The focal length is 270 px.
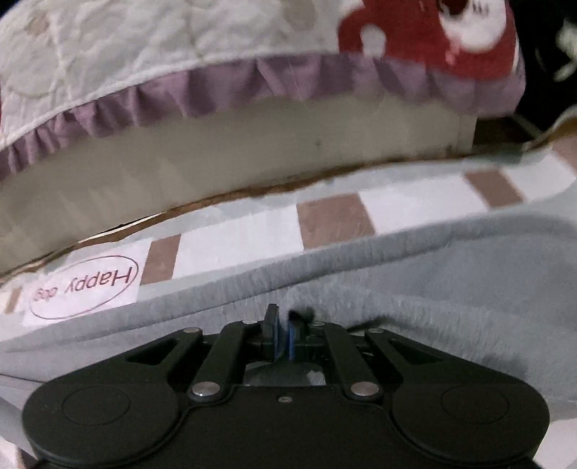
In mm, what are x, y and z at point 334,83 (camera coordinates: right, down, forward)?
(44, -150, 203)

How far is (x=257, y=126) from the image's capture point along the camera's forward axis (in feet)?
0.81

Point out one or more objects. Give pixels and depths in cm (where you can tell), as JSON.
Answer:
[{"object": "purple frill", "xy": [216, 97], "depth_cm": 20.5}, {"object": "grey garment", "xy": [469, 274]}]

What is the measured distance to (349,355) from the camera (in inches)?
2.90

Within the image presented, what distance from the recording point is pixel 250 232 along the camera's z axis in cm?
25.9

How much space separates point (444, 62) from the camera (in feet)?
0.57

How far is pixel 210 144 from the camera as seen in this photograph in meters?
0.26

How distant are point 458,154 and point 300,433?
343 millimetres

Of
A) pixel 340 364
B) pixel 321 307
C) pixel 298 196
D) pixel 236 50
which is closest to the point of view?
pixel 340 364

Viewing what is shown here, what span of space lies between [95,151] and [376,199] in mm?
323

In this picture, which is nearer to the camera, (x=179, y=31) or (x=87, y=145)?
(x=179, y=31)

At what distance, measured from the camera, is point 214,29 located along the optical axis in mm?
155

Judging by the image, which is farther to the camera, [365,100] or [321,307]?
[365,100]

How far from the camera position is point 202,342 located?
87mm

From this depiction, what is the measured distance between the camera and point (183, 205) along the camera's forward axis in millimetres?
316

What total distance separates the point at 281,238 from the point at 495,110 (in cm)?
28.1

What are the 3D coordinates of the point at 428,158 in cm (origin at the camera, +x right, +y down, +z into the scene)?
(17.0, -10.9, 27.1)

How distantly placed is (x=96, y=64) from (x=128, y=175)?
147mm
